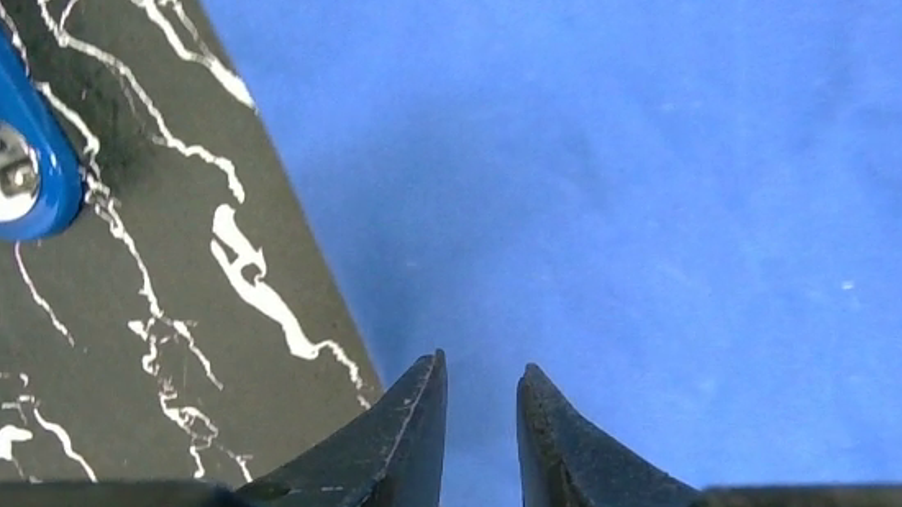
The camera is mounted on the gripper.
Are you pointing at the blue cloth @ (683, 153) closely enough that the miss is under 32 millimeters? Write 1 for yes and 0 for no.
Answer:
0
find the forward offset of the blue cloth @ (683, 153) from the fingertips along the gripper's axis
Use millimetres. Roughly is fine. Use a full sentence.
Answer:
The approach depth from the fingertips to the blue cloth @ (683, 153) is about 57 millimeters.
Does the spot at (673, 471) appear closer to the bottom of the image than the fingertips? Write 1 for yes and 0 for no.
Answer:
1.
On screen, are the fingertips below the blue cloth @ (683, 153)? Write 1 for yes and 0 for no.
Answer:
1.
